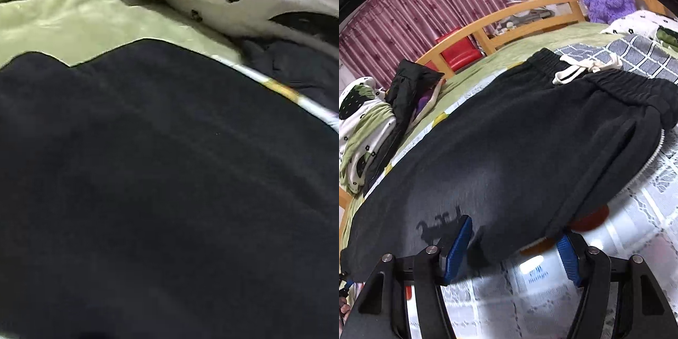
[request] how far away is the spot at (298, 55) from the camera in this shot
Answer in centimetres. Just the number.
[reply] 42.2
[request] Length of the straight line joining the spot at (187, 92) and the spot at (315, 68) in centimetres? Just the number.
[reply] 24.4
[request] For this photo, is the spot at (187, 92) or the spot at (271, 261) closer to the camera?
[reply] spot at (271, 261)
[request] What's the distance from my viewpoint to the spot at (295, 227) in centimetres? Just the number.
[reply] 16.4
